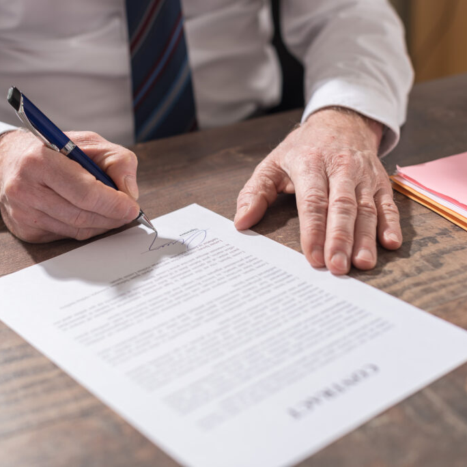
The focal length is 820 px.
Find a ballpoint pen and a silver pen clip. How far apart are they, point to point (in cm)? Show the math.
Ballpoint pen: pixel (59, 140), depth ≈ 56.0 cm
Silver pen clip: pixel (32, 126), depth ≈ 54.2 cm
Difference in the image plane ≈ 1.7 cm
Depth difference = 56.0 - 54.2 = 1.8 cm
Total distance = √(difference in the image plane² + depth difference²) = √(1.7² + 1.8²) = 2.5 cm
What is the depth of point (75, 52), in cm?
81.8
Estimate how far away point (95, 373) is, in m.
0.446
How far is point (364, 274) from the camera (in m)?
0.510
